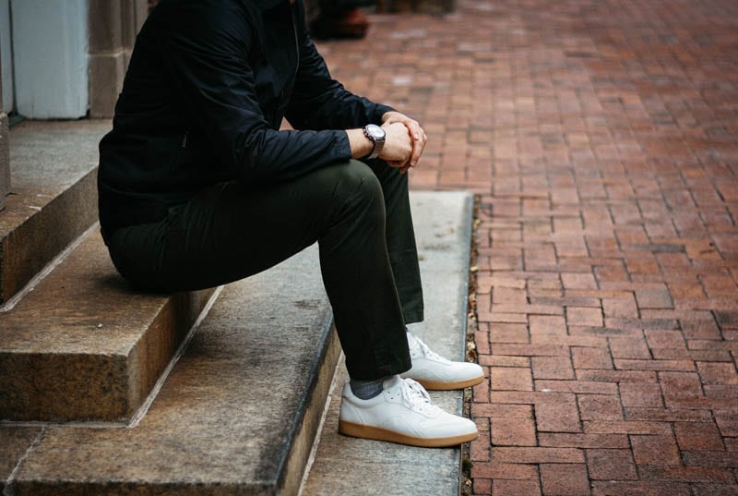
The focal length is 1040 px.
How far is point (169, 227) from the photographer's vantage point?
103 inches

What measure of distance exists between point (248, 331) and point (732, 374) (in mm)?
1606

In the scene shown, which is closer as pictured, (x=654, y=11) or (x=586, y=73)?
(x=586, y=73)

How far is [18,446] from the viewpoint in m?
2.35

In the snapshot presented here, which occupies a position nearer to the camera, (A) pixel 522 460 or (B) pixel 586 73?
(A) pixel 522 460

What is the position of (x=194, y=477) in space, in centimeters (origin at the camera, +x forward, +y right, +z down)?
(221, -37, 49)

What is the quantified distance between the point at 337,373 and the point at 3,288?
104cm

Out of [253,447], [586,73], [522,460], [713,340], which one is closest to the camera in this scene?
[253,447]

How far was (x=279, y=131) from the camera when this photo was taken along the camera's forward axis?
2492mm

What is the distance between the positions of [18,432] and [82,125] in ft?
6.15

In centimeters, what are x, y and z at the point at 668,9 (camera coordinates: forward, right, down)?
(1148, 331, -263)

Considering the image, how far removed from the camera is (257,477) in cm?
221

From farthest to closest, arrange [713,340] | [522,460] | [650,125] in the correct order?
[650,125] → [713,340] → [522,460]

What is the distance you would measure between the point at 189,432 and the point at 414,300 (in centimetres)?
88

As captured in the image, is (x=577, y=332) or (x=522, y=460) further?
(x=577, y=332)

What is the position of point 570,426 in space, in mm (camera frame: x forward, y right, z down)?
(3074, 597, 527)

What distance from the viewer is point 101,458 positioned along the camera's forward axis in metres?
2.29

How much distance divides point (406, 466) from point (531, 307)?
1493 mm

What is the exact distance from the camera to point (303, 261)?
3.65 meters

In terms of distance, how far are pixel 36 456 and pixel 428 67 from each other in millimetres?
6527

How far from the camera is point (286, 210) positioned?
8.11ft

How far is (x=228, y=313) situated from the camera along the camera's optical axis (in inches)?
122

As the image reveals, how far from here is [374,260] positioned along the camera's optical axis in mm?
2502
